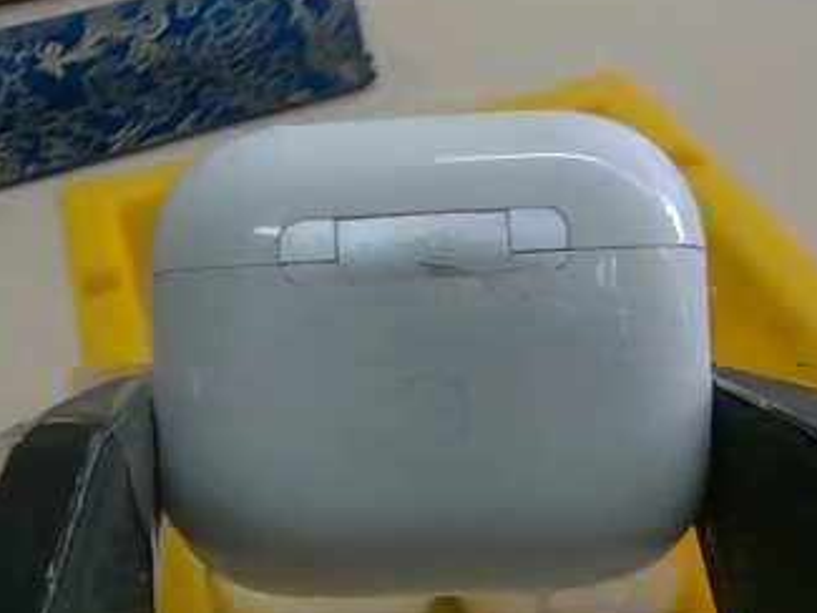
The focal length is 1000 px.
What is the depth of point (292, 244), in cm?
8.9
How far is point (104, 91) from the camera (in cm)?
34.9
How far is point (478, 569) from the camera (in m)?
0.090
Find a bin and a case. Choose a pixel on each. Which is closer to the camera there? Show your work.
Bin: pixel (815, 330), depth ≈ 15.7 cm
Case: pixel (426, 340), depth ≈ 8.7 cm
Compare the depths: 8.7 < 15.7
Closer to the camera: case
